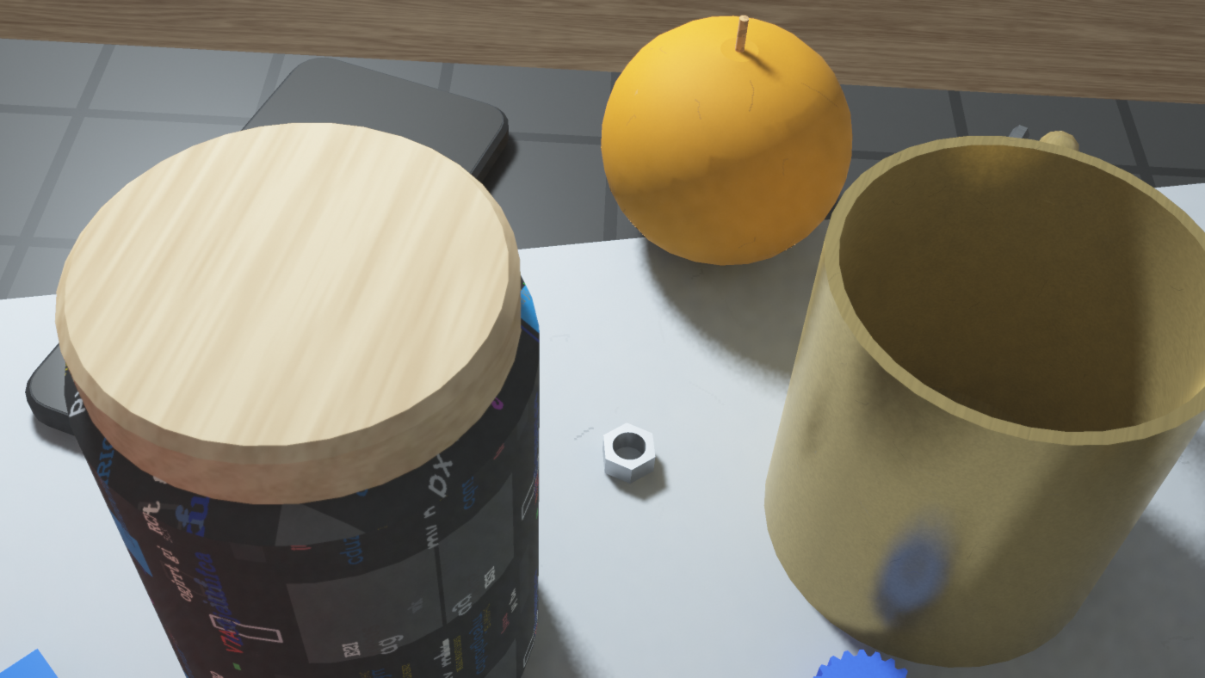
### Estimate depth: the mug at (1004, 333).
338 mm

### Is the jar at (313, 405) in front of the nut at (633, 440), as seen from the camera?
Yep

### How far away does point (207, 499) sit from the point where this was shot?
209 mm

